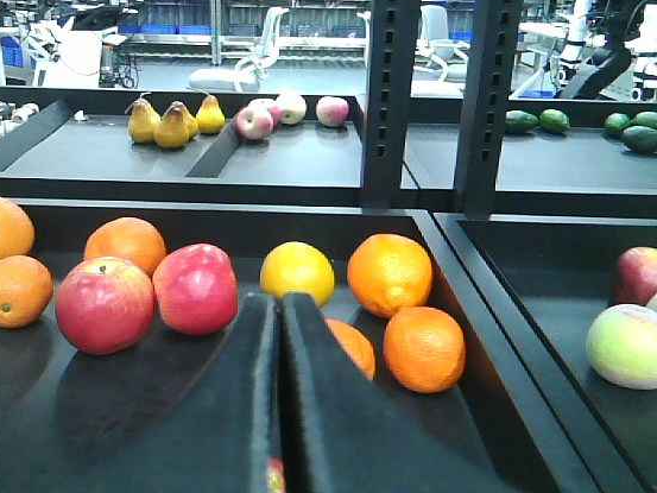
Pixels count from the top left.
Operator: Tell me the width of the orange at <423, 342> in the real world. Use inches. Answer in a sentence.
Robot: The breadth of the orange at <423, 342> is about 2.8 inches.
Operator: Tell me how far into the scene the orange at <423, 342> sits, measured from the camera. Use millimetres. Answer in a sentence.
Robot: The camera is separated from the orange at <423, 342> by 530 millimetres.
